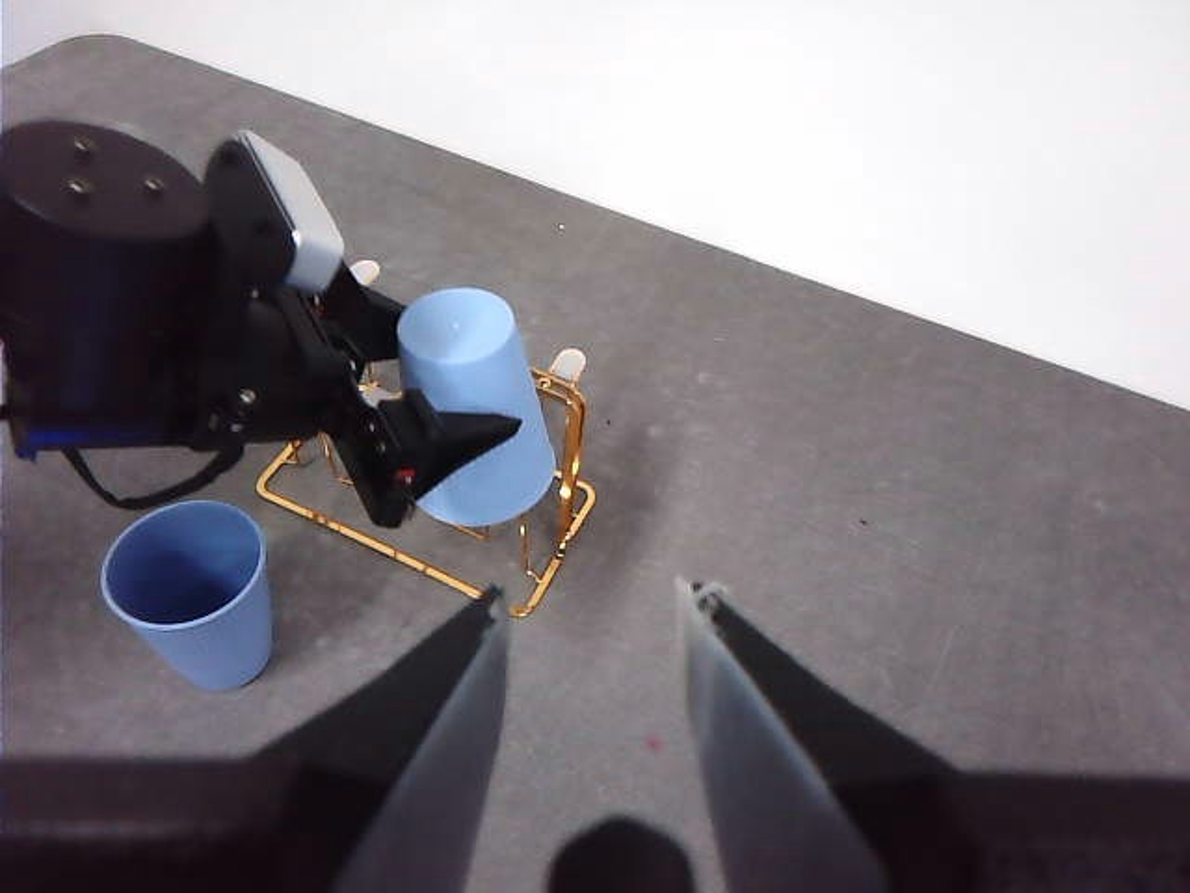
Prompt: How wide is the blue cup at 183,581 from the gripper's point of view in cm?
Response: 10.8 centimeters

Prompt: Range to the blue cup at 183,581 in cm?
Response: 51.8 centimeters

